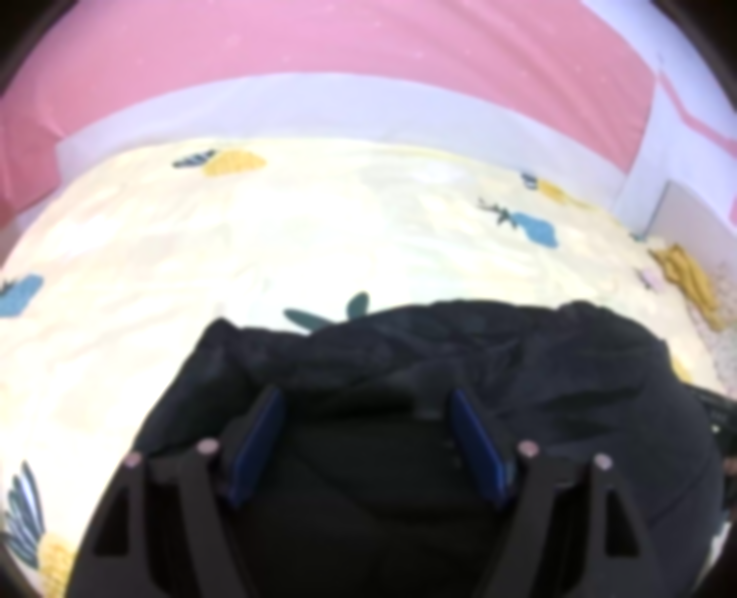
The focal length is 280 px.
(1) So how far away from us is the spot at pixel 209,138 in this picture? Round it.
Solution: The estimated depth of the spot at pixel 209,138 from the camera is 17 inches.
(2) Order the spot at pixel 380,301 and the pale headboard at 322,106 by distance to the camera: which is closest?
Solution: Of the spot at pixel 380,301 and the pale headboard at 322,106, nearest the camera position is the spot at pixel 380,301.
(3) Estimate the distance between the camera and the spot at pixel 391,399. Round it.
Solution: The distance between the camera and the spot at pixel 391,399 comes out to 5 inches.
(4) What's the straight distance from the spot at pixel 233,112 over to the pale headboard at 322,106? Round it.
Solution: The distance separating the spot at pixel 233,112 and the pale headboard at 322,106 is roughly 7 inches.
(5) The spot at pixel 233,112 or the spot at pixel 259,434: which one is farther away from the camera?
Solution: Comparing the spot at pixel 259,434 and the spot at pixel 233,112, the more distant object is the spot at pixel 233,112.
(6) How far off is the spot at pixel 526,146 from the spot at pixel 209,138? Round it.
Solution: In the real scene, the spot at pixel 209,138 and the spot at pixel 526,146 are separated by 28 inches, point to point.
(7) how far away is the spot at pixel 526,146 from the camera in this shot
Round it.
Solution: In this image, the depth of the spot at pixel 526,146 is roughly 20 inches.
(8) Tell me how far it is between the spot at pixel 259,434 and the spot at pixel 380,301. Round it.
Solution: In the real scene, the spot at pixel 259,434 and the spot at pixel 380,301 are separated by 7 inches, point to point.
